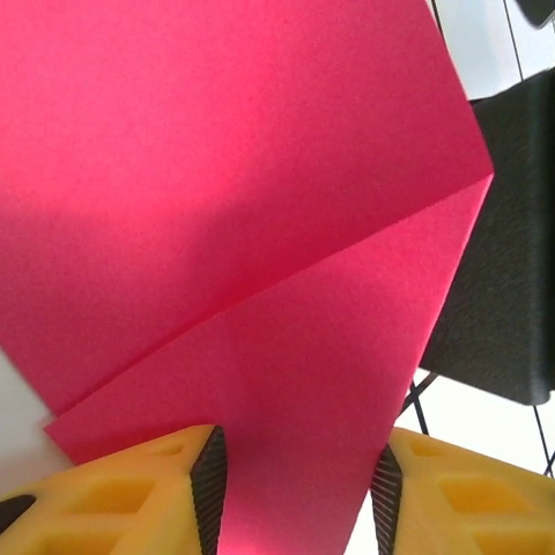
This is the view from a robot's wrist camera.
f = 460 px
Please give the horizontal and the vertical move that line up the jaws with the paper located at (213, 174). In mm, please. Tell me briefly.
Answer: That's 15 mm left and 54 mm up.
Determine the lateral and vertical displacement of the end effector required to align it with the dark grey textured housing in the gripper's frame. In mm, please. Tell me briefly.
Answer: 46 mm right and 43 mm up should do it.
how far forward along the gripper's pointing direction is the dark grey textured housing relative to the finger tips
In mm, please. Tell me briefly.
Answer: That'd be 10 mm.
